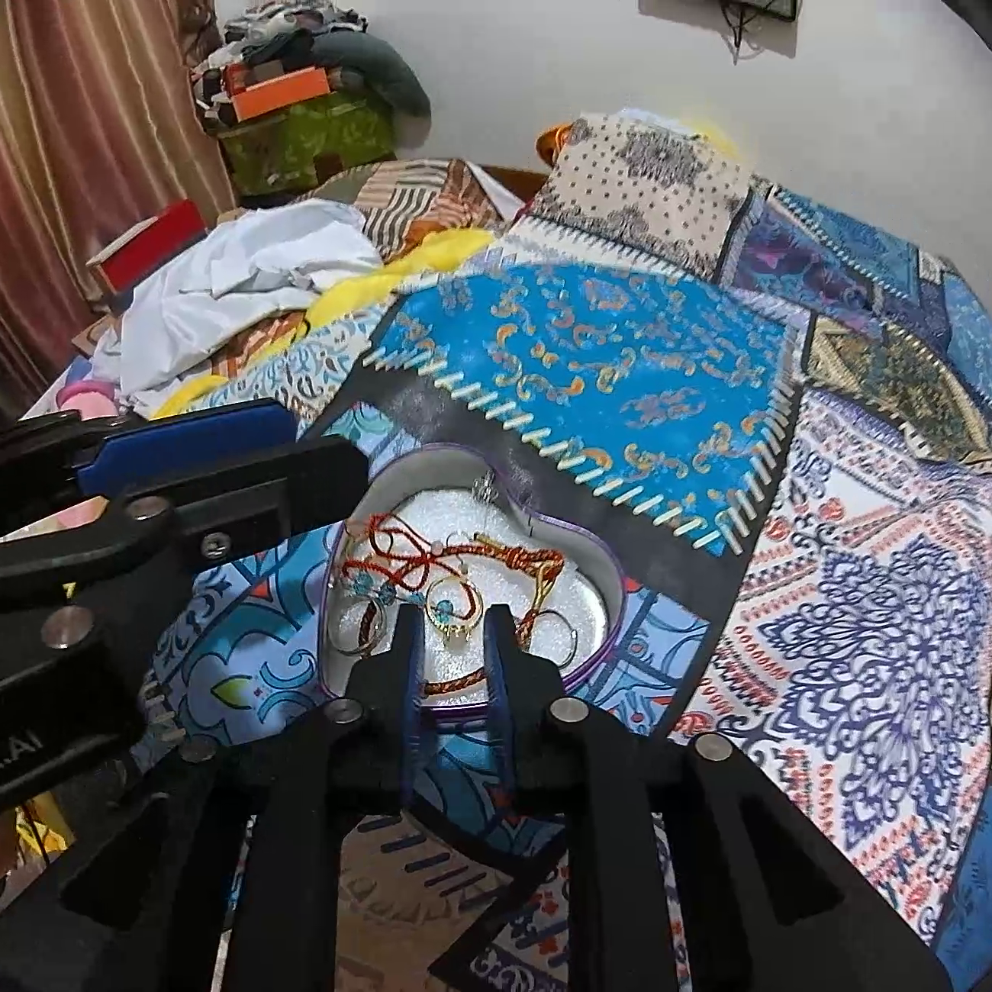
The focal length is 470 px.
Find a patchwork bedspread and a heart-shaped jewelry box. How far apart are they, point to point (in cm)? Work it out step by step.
Patchwork bedspread: at (683, 336), depth ≈ 24.8 cm
Heart-shaped jewelry box: at (442, 497), depth ≈ 17.8 cm
Offset across the image ≈ 17.7 cm
Depth offset = 24.8 - 17.8 = 7.0 cm
Total distance = sqrt(offset across the image^2 + depth offset^2) = sqrt(17.7^2 + 7.0^2) = 19.0 cm
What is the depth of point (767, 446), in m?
0.189
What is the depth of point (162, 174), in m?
1.073
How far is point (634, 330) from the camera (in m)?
0.244
